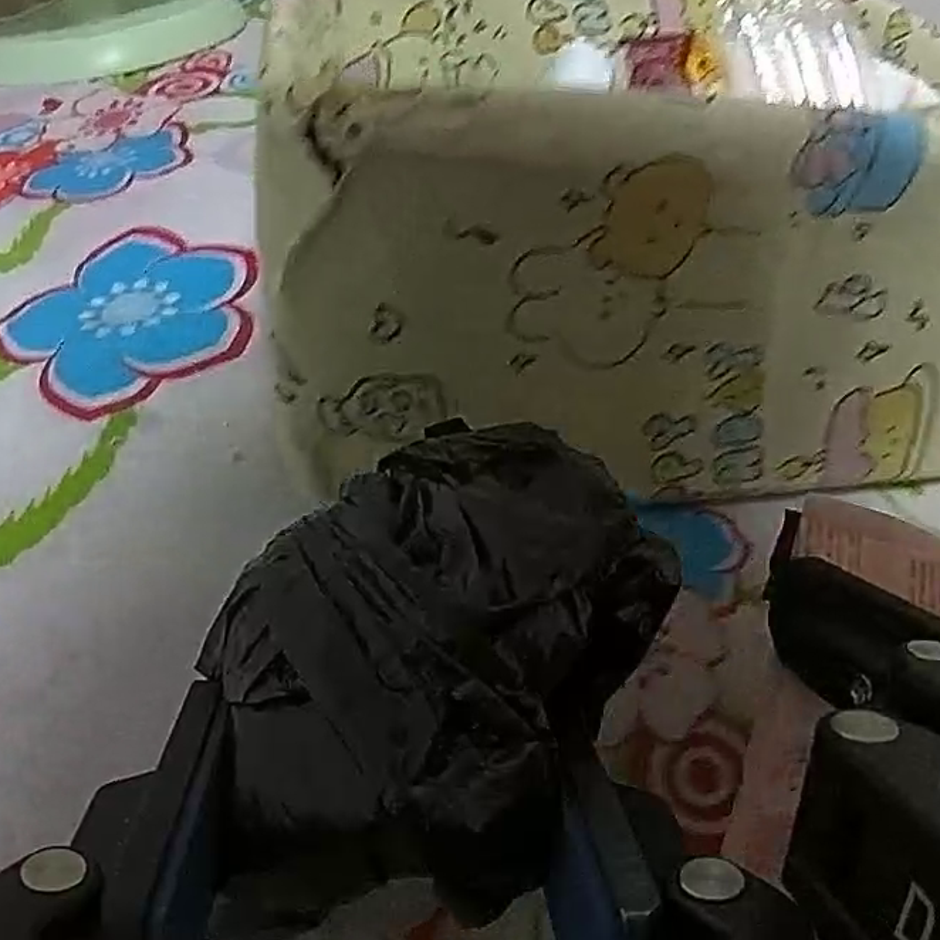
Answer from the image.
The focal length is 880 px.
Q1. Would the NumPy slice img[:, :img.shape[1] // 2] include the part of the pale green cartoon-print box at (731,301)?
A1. No

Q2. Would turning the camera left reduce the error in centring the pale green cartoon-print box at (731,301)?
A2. No

